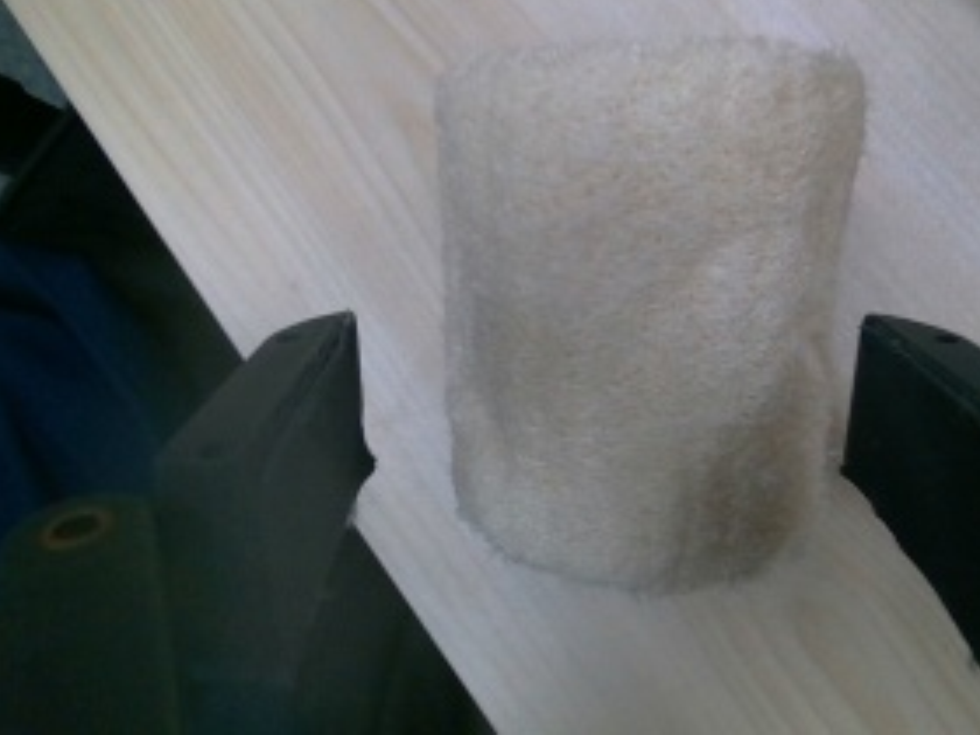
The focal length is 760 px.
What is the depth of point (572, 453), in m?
0.103
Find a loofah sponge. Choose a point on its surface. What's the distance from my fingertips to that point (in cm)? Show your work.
Where the fingertips would meet: at (597, 373), depth ≈ 11.2 cm
Loofah sponge: at (649, 323), depth ≈ 10.0 cm
Ahead = object depth − fingertip depth = 10.0 − 11.2 = -1.2 cm
Right of the fingertips ≈ 0.6 cm
Down from the fingertips ≈ -0.7 cm
Distance = √(ahead² + right² + down²) = √((-1.2)² + 0.6² + (-0.7)²) = 1.5 cm
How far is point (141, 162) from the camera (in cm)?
20.0
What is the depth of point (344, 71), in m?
0.181
